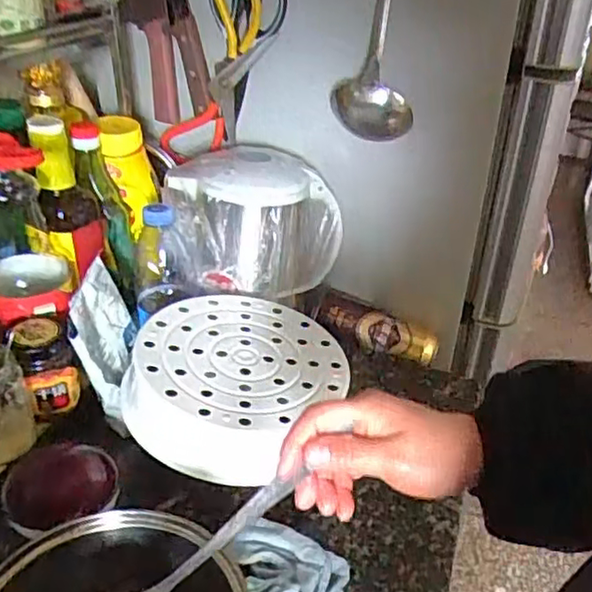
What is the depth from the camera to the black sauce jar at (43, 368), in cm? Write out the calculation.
Edges: (28, 318), (67, 413)
Actual size across the line of sight ≈ 10.3 cm
Size in pixels = √((67 - 28)² + (413 - 318)²) = 103 px
Focal length ≈ 630 px
Depth = focal length · actual size / size in pixels = 630 · 10.3 / 103 = 63.0 cm
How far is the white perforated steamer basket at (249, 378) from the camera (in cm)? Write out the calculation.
Edges: (119, 390), (349, 390)
Actual size across the line of sight ≈ 23.8 cm
Size in pixels = 349 - 119 = 230 px
Depth = focal length · actual size / size in pixels = 630 · 23.8 / 230 = 65.2 cm
